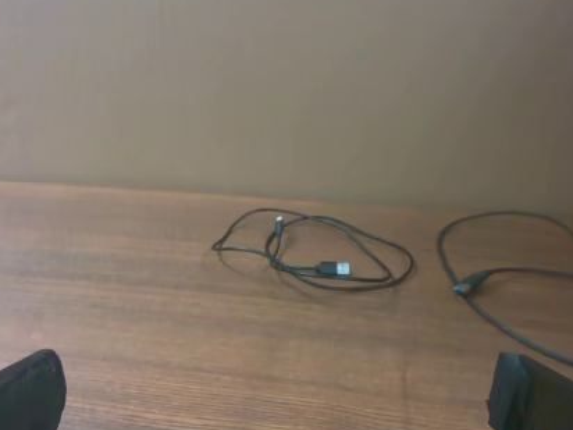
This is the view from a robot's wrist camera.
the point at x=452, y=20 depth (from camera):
20.8 in
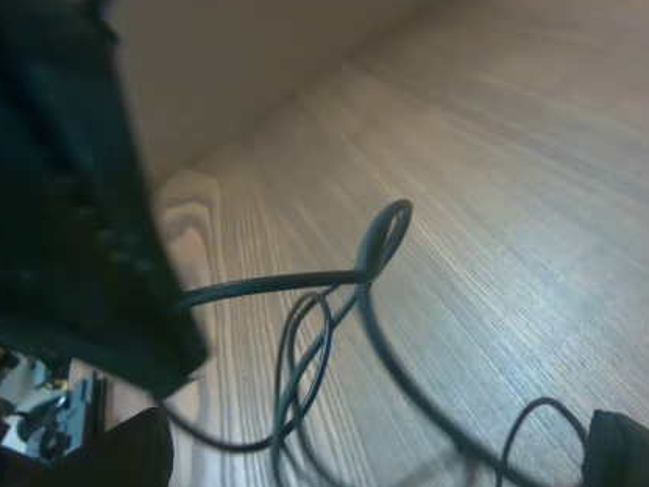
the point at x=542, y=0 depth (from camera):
25.4 in
